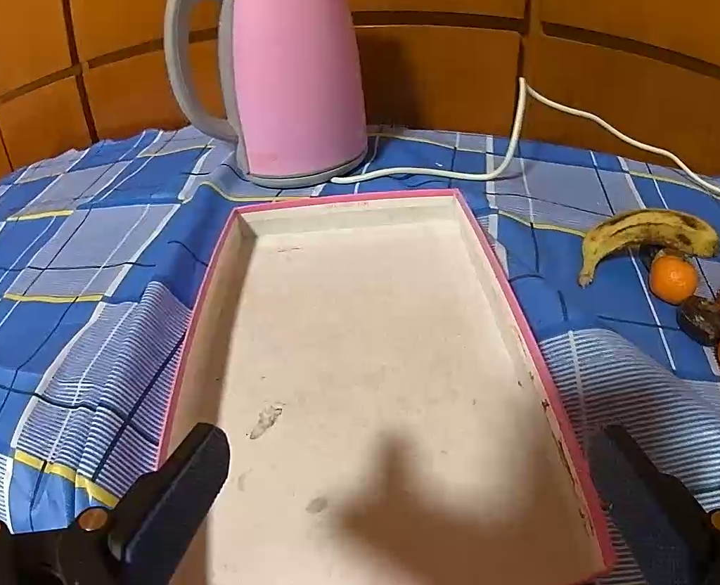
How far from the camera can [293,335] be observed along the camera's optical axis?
27.0 centimetres

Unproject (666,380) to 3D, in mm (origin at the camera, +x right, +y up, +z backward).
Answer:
(162, -48, -186)

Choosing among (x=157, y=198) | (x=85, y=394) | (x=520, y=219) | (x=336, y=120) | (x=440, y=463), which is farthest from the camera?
(x=157, y=198)

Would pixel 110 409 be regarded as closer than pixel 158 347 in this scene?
Yes

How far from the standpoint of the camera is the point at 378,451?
203mm

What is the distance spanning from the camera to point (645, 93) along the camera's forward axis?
43.3 cm

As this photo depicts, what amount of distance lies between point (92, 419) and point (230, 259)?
160mm

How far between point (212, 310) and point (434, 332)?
0.472 feet

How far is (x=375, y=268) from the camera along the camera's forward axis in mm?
315

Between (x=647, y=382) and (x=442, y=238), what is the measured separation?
194 millimetres

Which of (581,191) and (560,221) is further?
(581,191)

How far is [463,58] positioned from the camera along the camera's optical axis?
48.2cm

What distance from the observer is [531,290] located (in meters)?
0.265

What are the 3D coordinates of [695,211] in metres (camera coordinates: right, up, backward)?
(0.378, 0.095, -0.376)

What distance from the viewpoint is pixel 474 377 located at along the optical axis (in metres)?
0.234

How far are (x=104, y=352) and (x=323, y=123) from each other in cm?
28.2

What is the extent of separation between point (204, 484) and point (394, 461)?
0.126 metres

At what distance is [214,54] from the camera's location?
0.553 meters

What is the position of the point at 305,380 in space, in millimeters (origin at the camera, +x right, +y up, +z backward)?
(-31, -50, -241)

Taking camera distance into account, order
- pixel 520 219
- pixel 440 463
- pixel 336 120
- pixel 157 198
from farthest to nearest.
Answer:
pixel 157 198
pixel 336 120
pixel 520 219
pixel 440 463

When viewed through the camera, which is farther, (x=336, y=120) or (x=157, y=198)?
(x=157, y=198)

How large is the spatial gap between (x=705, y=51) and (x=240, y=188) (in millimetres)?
609

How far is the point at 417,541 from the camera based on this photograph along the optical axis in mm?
166
